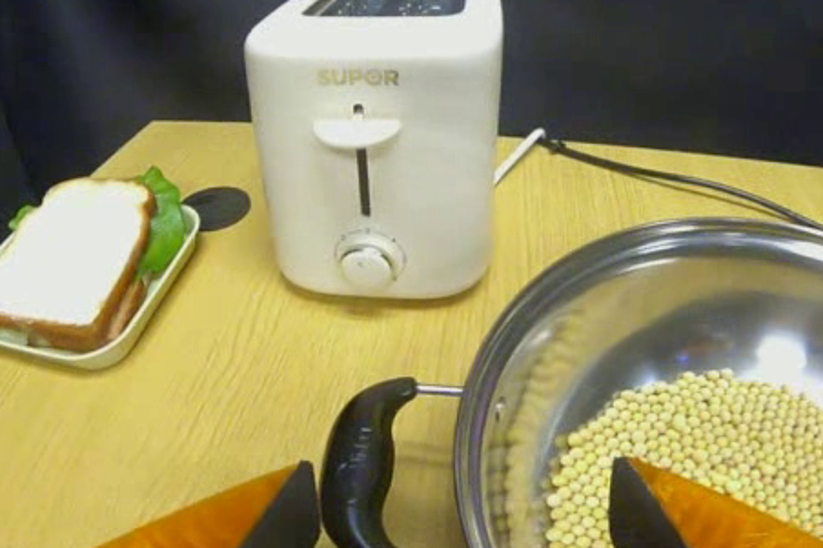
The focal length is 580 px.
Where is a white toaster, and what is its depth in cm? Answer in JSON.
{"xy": [375, 55], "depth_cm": 22.5}
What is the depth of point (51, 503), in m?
0.177
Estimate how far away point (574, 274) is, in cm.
24.0
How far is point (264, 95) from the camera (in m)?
0.235
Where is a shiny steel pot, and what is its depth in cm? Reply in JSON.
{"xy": [771, 301], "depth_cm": 26.8}
